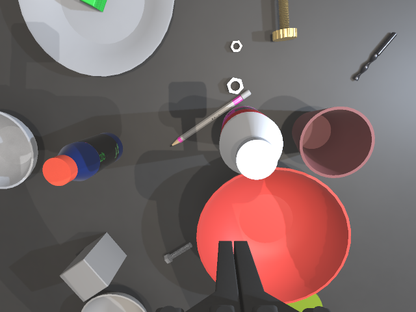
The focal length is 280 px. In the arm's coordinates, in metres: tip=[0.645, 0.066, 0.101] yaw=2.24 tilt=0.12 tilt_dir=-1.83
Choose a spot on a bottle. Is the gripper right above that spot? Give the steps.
Bottle: pixel (252, 149)
Where the gripper would land: (230, 163)
Gap right in the image ≈ 0.015 m
Gap up in the image ≈ 0.022 m
Image right, in the arm's axes = (cos(yaw), sin(yaw)) = (cos(2.24), sin(2.24)) = (-0.620, 0.784)
Image up, in the arm's axes = (-sin(yaw), cos(yaw)) = (-0.784, -0.620)
Move = gap right * image right + gap up * image up = 0.015 * (-0.620, 0.784) + 0.022 * (-0.784, -0.620) = (-0.027, -0.002) m
Target = tip + move = (0.645, 0.066) + (-0.027, -0.002) = (0.618, 0.064) m
Length of the move = sqrt((-0.027)^2 + (-0.002)^2) = 0.027 m
Lined up (within 0.02 m)? 0.027 >= 0.02, so no
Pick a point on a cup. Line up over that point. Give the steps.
Cup: pixel (334, 140)
Where the gripper would land: (230, 163)
Gap right in the image ≈ 0.135 m
Gap up in the image ≈ 0.000 m
Image right, in the arm's axes = (cos(yaw), sin(yaw)) = (cos(2.24), sin(2.24)) = (-0.620, 0.784)
Image up, in the arm's axes = (-sin(yaw), cos(yaw)) = (-0.784, -0.620)
Move = gap right * image right + gap up * image up = 0.135 * (-0.620, 0.784) + 0.000 * (-0.784, -0.620) = (-0.084, 0.106) m
Target = tip + move = (0.645, 0.066) + (-0.084, 0.106) = (0.561, 0.172) m
Length of the move = sqrt((-0.084)^2 + 0.106^2) = 0.135 m
Lined up already (within 0.02 m)? 0.135 >= 0.02, so no
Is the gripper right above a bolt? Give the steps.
Bolt: pixel (283, 24)
Where the gripper would land: (230, 163)
Gap right in the image ≈ 0.062 m
Gap up in the image ≈ 0.141 m
Image right, in the arm's axes = (cos(yaw), sin(yaw)) = (cos(2.24), sin(2.24)) = (-0.620, 0.784)
Image up, in the arm's axes = (-sin(yaw), cos(yaw)) = (-0.784, -0.620)
Move = gap right * image right + gap up * image up = 0.062 * (-0.620, 0.784) + 0.141 * (-0.784, -0.620) = (-0.149, -0.039) m
Target = tip + move = (0.645, 0.066) + (-0.149, -0.039) = (0.496, 0.027) m
Length of the move = sqrt((-0.149)^2 + (-0.039)^2) = 0.154 m
Lined up (within 0.02 m)? 0.154 >= 0.02, so no
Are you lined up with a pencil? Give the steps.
Pencil: pixel (211, 117)
Where the gripper would land: (230, 163)
Gap right in the image ≈ -0.024 m
Gap up in the image ≈ 0.028 m
Image right, in the arm's axes = (cos(yaw), sin(yaw)) = (cos(2.24), sin(2.24)) = (-0.620, 0.784)
Image up, in the arm's axes = (-sin(yaw), cos(yaw)) = (-0.784, -0.620)
Move = gap right * image right + gap up * image up = -0.024 * (-0.620, 0.784) + 0.028 * (-0.784, -0.620) = (-0.007, -0.036) m
Target = tip + move = (0.645, 0.066) + (-0.007, -0.036) = (0.638, 0.030) m
Length of the move = sqrt((-0.007)^2 + (-0.036)^2) = 0.037 m
Lined up (within 0.02 m)? 0.037 >= 0.02, so no
